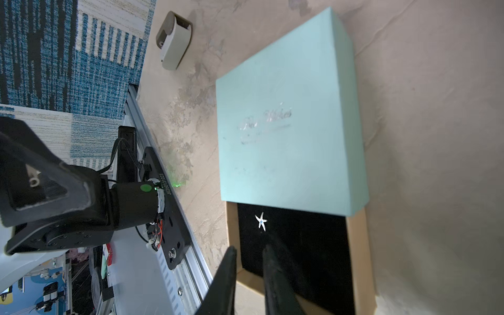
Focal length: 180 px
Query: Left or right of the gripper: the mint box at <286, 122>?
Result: right
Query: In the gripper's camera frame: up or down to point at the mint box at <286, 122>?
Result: up
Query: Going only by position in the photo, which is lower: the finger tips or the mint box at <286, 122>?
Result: the finger tips
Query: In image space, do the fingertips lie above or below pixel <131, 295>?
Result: above
